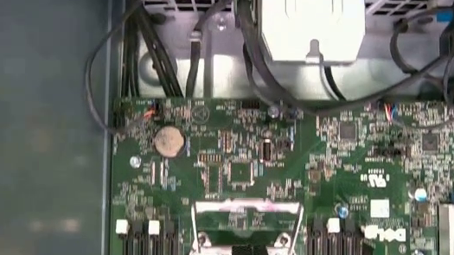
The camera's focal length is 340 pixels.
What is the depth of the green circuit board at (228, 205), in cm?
23.5
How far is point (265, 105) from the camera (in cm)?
23.8
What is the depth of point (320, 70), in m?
0.253
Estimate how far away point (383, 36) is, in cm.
25.5
